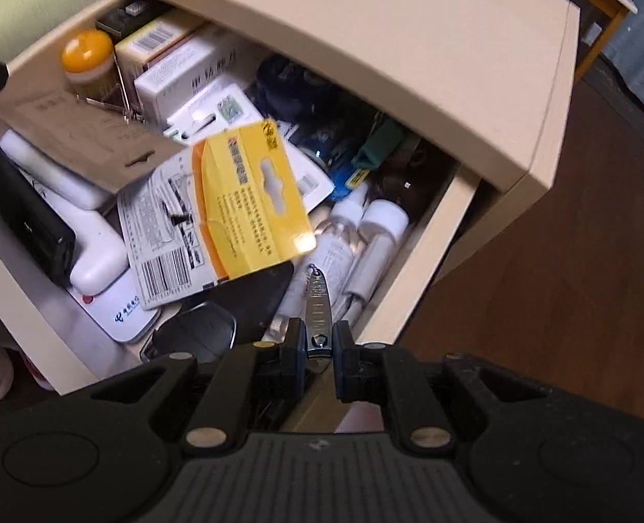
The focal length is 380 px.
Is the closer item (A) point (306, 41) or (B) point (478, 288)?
(A) point (306, 41)

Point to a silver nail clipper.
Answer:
(318, 304)

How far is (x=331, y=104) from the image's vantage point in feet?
0.87

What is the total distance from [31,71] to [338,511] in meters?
0.33

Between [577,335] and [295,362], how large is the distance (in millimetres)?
830

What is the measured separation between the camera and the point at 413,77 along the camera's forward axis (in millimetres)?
178

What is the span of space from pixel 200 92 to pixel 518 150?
0.22m

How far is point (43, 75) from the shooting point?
0.22 m

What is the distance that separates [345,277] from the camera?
23.9cm

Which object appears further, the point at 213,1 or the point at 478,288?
the point at 478,288

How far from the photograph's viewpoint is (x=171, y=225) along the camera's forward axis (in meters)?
0.21

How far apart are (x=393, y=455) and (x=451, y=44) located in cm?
22.1

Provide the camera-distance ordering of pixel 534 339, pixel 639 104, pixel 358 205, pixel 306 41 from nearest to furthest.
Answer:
1. pixel 306 41
2. pixel 358 205
3. pixel 534 339
4. pixel 639 104

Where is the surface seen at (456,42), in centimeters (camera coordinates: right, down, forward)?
(8.1, -13.1, 19.5)

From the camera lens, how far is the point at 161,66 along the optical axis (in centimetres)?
22.8

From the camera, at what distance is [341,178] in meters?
0.26

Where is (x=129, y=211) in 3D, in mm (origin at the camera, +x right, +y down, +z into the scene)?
(-120, -30, 217)

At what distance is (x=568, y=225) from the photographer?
0.79 metres
